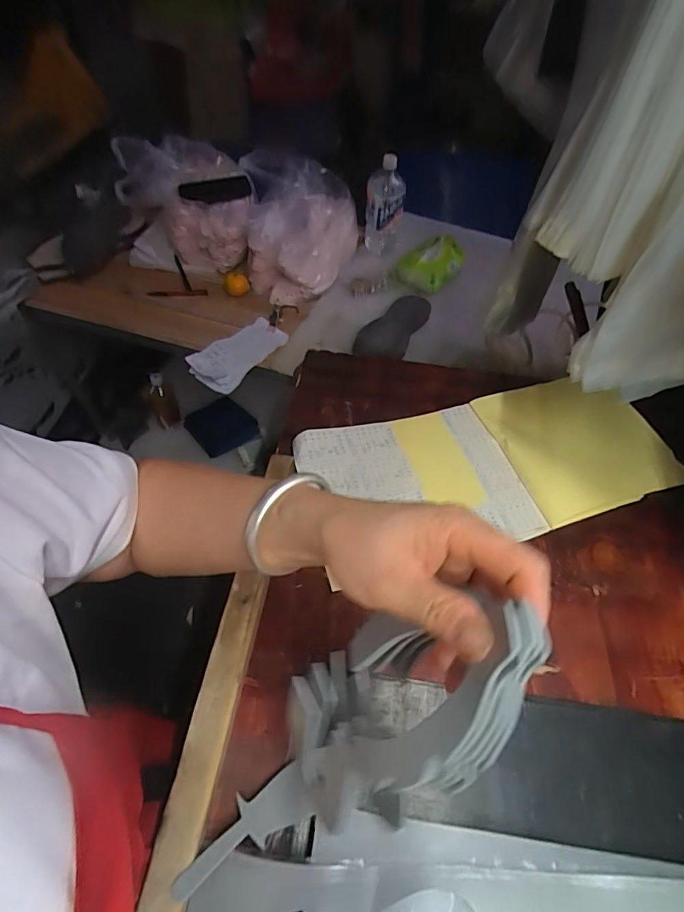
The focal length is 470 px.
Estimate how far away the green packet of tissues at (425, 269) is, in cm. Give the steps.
Opposite edges: (403, 284), (457, 243)
Actual size ≈ 16.5 cm
Size in the image = √((457 − 403)² + (284 − 243)²) = 68 px
Depth = focal length × actual size ÷ size in the image = 470 × 16.5 ÷ 68 = 114.0 cm
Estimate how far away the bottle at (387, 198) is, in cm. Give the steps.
Opposite edges: (386, 153), (381, 254)
Actual size ≈ 24.4 cm
Size in the image = √((386 − 381)² + (254 − 153)²) = 101 px
Depth = focal length × actual size ÷ size in the image = 470 × 24.4 ÷ 101 = 113.5 cm
